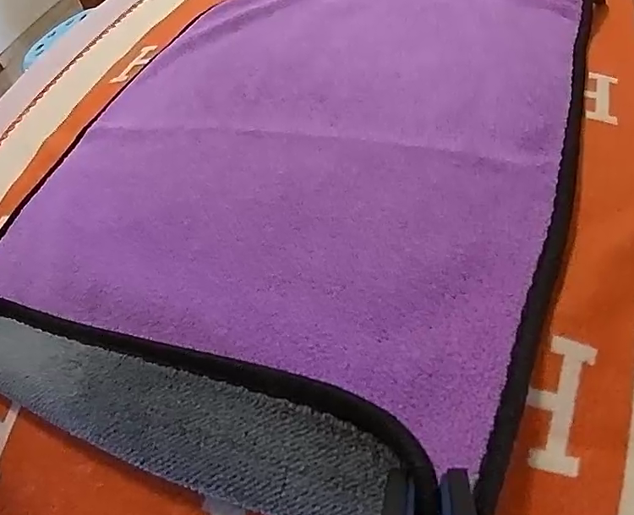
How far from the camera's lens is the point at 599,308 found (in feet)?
0.534

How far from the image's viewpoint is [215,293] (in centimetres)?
20.2

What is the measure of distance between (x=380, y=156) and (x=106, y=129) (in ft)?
0.611

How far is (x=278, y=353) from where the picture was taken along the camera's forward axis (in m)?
0.178

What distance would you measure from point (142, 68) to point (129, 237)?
176 millimetres

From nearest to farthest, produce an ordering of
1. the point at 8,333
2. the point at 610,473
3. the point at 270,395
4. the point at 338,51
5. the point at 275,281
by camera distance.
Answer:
the point at 610,473, the point at 270,395, the point at 275,281, the point at 8,333, the point at 338,51

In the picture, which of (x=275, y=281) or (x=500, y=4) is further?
(x=500, y=4)

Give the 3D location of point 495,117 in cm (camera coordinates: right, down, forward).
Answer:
(8.1, -6.8, 22.8)

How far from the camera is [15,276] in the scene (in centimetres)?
24.8

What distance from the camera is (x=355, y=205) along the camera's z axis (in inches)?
8.34

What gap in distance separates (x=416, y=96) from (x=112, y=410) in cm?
19.8

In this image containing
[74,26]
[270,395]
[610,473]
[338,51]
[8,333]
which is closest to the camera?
[610,473]

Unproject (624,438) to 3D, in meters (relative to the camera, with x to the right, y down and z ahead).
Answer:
(0.095, 0.055, 0.134)

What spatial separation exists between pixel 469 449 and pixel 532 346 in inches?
1.61

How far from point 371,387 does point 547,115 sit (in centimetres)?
15.6

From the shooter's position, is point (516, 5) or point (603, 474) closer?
point (603, 474)

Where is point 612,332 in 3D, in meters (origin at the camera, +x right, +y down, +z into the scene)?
(0.101, 0.024, 0.156)

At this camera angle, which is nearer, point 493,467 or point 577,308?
point 493,467

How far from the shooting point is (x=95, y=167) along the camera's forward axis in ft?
0.930

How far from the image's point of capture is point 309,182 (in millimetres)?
227

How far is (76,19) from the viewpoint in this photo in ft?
4.649

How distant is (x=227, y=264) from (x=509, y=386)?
0.120 m

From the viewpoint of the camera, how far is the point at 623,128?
0.215m
